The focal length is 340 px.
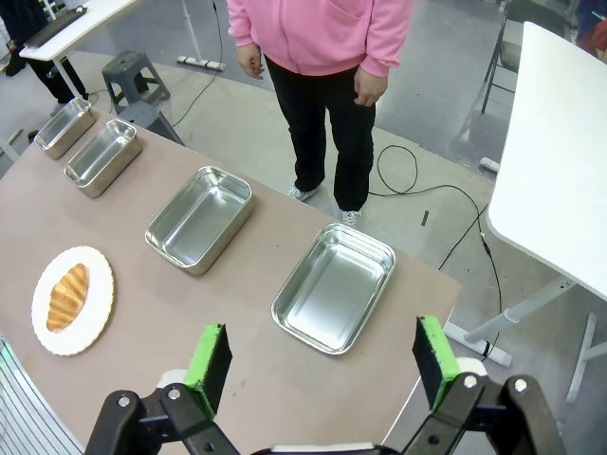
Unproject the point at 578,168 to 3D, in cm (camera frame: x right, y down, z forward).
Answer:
(68.4, -16.5, 65.0)

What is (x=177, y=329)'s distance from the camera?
52.6 cm

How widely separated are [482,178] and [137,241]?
1.749 meters

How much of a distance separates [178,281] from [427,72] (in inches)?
92.58

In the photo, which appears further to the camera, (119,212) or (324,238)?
(119,212)

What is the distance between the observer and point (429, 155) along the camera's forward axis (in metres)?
1.816

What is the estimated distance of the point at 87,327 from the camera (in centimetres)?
52.0

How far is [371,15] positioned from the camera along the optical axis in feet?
2.190

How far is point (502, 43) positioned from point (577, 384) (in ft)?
6.592

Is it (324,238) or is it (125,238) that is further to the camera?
(125,238)

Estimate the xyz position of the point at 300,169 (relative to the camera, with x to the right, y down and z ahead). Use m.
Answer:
(-0.018, -0.294, 1.533)

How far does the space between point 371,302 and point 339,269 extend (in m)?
0.080

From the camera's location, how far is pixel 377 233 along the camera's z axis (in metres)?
1.606

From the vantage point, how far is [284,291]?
50.7cm

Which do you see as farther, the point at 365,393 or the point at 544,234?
the point at 544,234

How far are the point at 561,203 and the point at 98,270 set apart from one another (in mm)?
971

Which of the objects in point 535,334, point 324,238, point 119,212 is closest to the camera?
point 324,238

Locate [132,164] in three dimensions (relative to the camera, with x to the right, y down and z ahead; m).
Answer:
(-0.396, -0.161, 0.712)

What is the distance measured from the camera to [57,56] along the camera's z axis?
3.602ft

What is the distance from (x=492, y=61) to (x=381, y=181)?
46.08 inches

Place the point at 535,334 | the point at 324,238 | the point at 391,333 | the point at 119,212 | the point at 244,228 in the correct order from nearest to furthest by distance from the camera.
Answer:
the point at 391,333 < the point at 324,238 < the point at 244,228 < the point at 119,212 < the point at 535,334

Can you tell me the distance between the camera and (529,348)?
1.250m

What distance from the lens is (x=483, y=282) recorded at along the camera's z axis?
143.7cm
